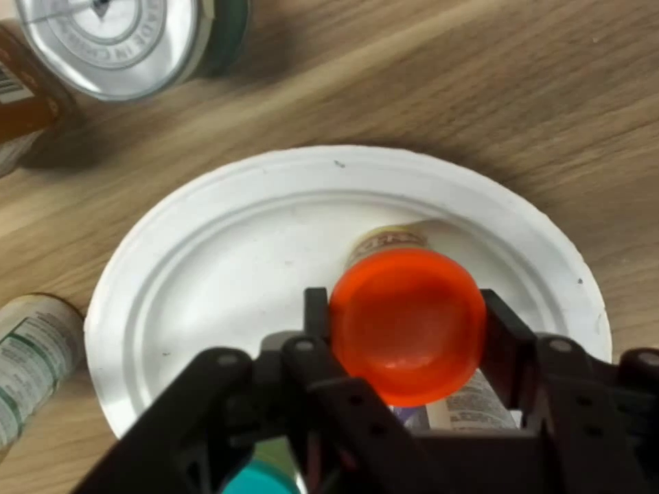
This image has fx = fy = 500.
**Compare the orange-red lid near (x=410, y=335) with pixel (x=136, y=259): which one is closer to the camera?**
The orange-red lid near (x=410, y=335)

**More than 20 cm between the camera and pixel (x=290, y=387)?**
Nope

